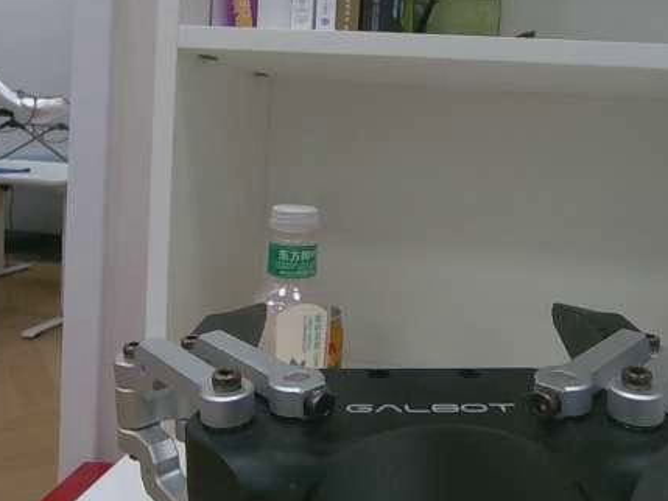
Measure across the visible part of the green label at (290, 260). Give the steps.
Physical size ≈ 3.8 cm
Edge pixels: (268, 260), (315, 260)
Size in the image = 315 − 268 = 47 px
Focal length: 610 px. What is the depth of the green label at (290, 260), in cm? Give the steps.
Depth = focal length × physical size ÷ size in the image = 610 × 3.8 ÷ 47 = 49.3 cm
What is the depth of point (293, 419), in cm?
12.6
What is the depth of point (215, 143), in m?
0.578
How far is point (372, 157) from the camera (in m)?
0.711
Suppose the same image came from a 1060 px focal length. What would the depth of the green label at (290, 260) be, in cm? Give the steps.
Depth = focal length × physical size ÷ size in the image = 1060 × 3.8 ÷ 47 = 85.7 cm
